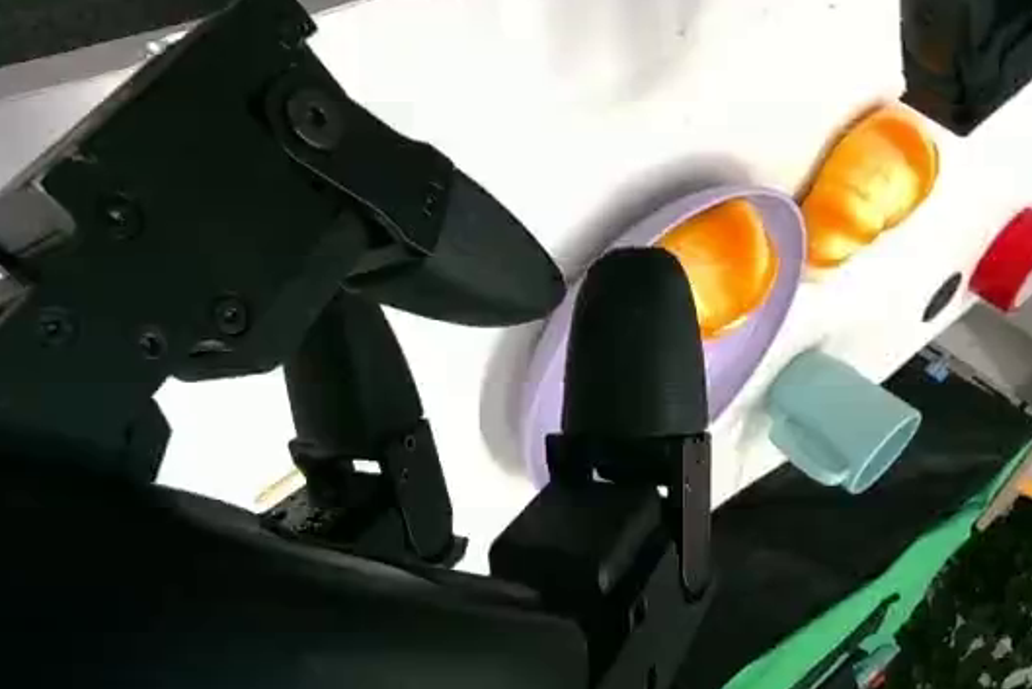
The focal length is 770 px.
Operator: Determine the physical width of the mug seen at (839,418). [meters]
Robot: 0.116 m
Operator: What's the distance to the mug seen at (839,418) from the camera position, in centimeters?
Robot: 56.5 cm
